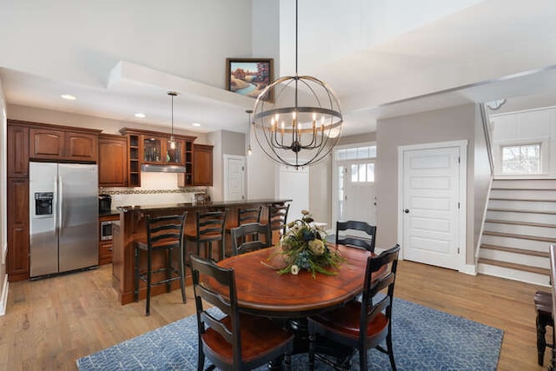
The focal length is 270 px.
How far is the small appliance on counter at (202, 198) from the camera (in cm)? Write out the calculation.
Endpoints: (193, 198), (210, 198)
Actual size ≈ 38.4 cm
Size in pixels = 210 − 193 = 17 px
Distance from the camera = focal length × actual size ÷ size in pixels = 270 × 38.4 ÷ 17 = 609.9 cm
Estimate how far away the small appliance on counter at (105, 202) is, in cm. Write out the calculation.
Endpoints: (105, 193), (105, 214)
Actual size ≈ 36.1 cm
Size in pixels = 214 − 193 = 21 px
Distance from the camera = focal length × actual size ÷ size in pixels = 270 × 36.1 ÷ 21 = 464.1 cm
